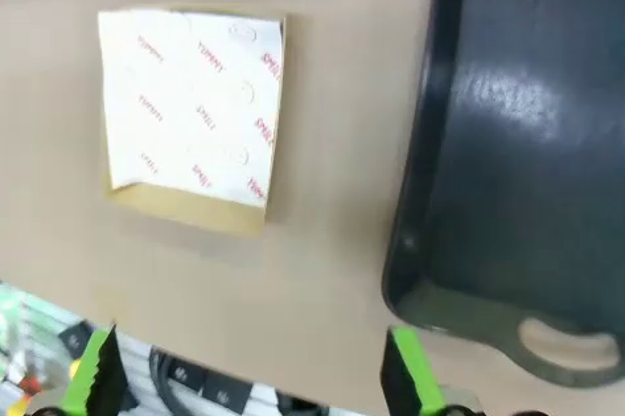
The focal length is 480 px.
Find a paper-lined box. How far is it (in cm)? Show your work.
Pixel: (193, 78)
Endpoints: (180, 220), (192, 12)
Apparent span = √((192 - 180)² + (220 - 12)²) = 208 px
Real span ≈ 14.7 cm
Distance from the camera = focal length · real span / apparent span = 480 · 14.7 / 208 = 33.9 cm
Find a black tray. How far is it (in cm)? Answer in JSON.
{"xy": [530, 217], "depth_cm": 26.6}
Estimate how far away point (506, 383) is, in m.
0.299
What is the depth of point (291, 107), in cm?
30.6
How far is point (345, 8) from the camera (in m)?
0.276
